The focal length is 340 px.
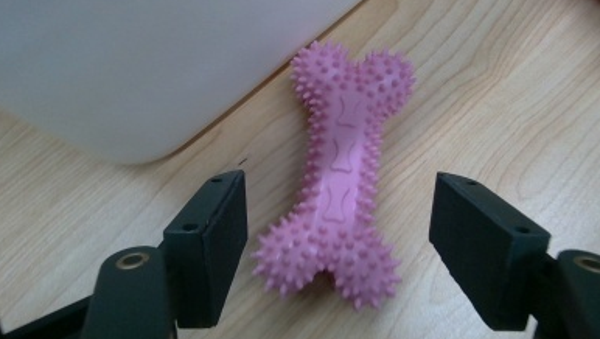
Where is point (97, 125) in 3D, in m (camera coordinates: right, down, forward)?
(-0.073, -0.016, 0.122)

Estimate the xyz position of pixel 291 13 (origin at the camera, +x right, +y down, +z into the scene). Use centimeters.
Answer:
(-0.3, -6.7, 14.6)

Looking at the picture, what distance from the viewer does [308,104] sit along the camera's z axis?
161 millimetres

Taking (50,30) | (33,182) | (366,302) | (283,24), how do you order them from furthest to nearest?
1. (33,182)
2. (283,24)
3. (366,302)
4. (50,30)

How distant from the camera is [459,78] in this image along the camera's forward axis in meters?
0.18

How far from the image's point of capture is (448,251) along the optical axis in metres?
0.09

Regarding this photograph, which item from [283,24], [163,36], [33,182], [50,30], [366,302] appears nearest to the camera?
[50,30]

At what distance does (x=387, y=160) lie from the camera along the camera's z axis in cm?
16.7

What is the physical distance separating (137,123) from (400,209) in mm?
119

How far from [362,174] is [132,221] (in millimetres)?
111

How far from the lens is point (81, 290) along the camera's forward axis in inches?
6.01

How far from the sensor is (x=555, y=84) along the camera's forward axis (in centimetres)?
17.7

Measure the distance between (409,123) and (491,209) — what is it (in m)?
0.10

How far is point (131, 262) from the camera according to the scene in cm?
6.9

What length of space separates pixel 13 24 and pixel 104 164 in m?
0.10

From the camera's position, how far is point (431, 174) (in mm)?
164

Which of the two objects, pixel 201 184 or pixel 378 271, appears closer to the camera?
pixel 378 271

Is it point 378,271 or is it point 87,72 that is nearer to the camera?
point 87,72

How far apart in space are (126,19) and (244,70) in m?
0.06

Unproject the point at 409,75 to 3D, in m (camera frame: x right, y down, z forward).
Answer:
(0.050, -0.043, 0.152)

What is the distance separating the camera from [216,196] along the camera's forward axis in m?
0.09

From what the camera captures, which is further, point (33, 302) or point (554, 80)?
point (554, 80)

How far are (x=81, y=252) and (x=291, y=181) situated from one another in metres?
0.10
